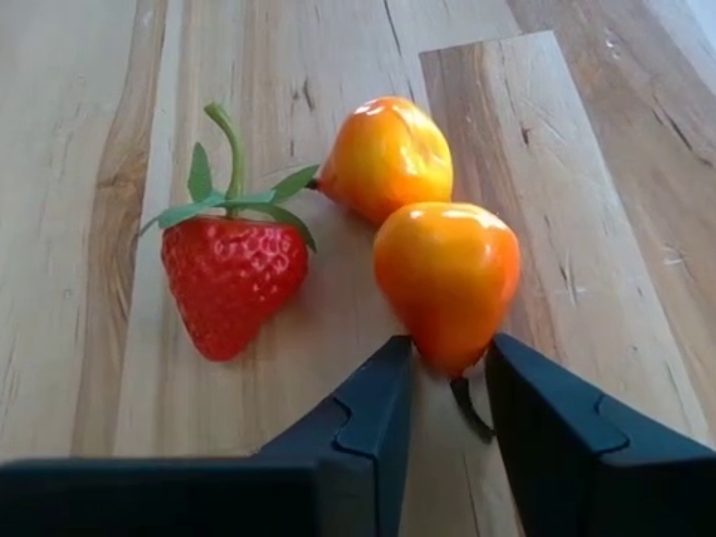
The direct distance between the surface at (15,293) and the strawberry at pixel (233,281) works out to 3.0 inches.
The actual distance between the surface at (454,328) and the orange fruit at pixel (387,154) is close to 1.6 inches.
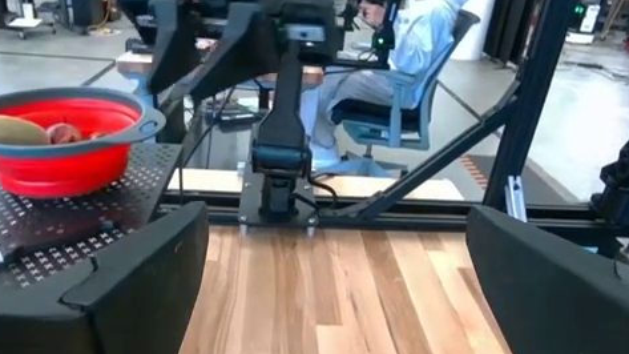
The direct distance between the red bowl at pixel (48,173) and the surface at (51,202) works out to 1.8 inches.
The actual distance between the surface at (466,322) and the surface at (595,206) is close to 16.9 inches.
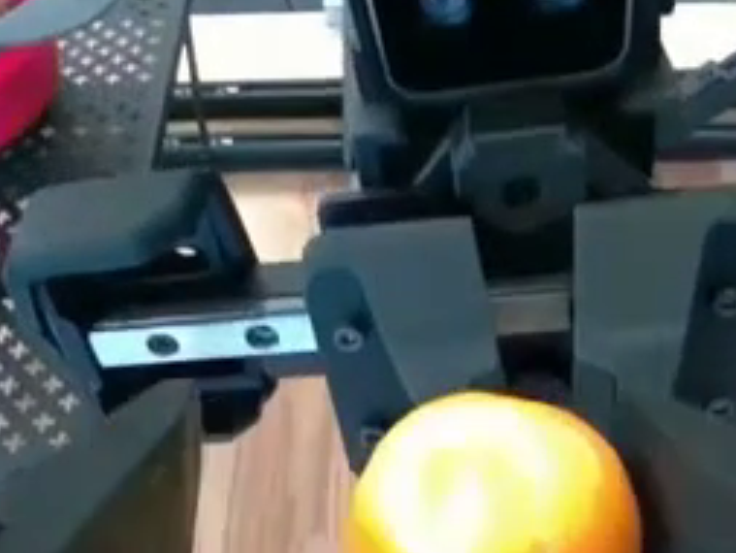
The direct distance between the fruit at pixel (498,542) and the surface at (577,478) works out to 0.4 inches.
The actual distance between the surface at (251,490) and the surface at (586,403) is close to 13.7 inches.
